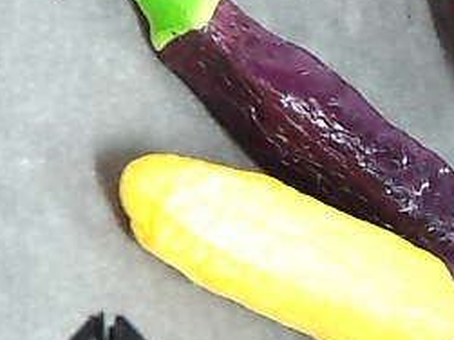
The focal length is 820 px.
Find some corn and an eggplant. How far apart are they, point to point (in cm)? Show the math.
Corn: pixel (263, 245), depth ~ 23.8 cm
Eggplant: pixel (302, 123), depth ~ 26.7 cm
Gap in the image plane ~ 4.1 cm
Depth gap = 26.7 - 23.8 = 2.9 cm
Straight-line distance = sqrt(gap in the image plane**2 + depth gap**2) = sqrt(4.1**2 + 2.9**2) = 5.0 cm
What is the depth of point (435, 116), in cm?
36.1
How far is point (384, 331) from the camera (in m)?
0.26
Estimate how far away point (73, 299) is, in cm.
23.2
